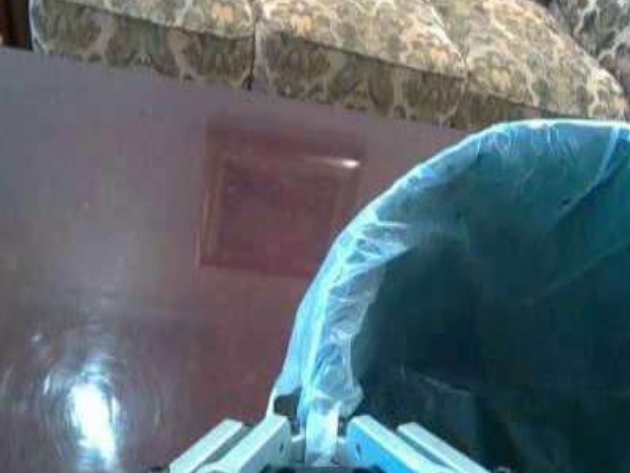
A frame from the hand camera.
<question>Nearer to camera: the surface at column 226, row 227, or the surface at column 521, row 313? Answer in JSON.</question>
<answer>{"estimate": "surface at column 521, row 313"}</answer>
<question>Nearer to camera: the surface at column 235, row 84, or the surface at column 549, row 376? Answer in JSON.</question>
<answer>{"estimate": "surface at column 549, row 376"}</answer>
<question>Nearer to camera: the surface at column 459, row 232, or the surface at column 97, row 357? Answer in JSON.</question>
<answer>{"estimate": "surface at column 459, row 232"}</answer>
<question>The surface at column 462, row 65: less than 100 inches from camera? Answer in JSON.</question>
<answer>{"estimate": true}</answer>
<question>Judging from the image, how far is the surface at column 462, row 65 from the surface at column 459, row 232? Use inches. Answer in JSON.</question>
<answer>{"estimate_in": 45.4}</answer>
